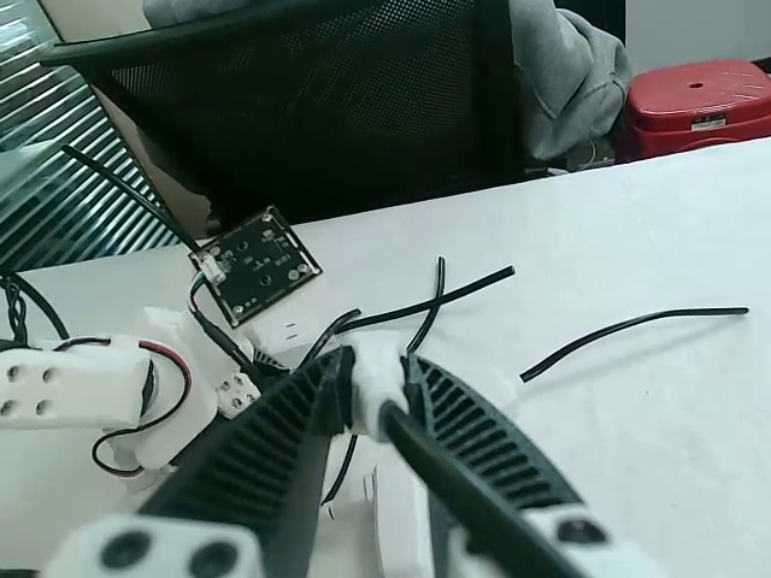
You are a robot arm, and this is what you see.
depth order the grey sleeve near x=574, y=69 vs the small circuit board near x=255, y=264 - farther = The grey sleeve.
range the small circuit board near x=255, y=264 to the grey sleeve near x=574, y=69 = 45.9 cm.
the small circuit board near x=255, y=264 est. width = 3.9 cm.
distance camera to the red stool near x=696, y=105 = 81.9 cm.
